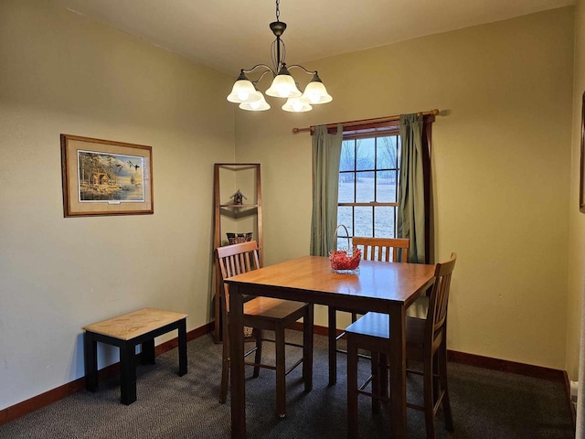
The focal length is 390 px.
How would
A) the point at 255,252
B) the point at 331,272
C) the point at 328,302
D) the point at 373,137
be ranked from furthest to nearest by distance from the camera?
the point at 373,137 > the point at 255,252 > the point at 331,272 > the point at 328,302

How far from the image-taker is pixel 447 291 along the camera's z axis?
82.0 inches

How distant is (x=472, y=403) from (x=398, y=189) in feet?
5.42

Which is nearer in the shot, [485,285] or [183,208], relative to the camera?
[485,285]

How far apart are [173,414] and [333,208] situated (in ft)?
6.67

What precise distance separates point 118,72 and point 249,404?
2.54 meters

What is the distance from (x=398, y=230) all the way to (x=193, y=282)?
75.6 inches

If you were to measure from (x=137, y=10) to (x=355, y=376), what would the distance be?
270cm

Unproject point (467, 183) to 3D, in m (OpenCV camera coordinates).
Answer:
(1.34, -0.28, 2.97)

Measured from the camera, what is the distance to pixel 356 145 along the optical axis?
11.5 ft

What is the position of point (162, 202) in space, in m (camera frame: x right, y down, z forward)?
(-1.11, -0.14, 3.30)

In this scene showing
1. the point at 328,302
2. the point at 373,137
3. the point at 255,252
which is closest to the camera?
the point at 328,302

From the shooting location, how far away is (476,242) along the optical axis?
2.96 m

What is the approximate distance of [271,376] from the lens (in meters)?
2.84

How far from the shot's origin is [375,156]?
3426mm

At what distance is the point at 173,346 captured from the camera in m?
3.38

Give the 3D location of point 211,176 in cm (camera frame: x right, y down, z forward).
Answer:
(-79, -43, 380)

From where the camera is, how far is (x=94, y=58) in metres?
2.76

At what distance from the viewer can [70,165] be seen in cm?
260

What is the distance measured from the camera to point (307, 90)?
215 centimetres

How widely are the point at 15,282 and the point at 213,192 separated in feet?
6.07

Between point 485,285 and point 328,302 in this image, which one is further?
point 485,285
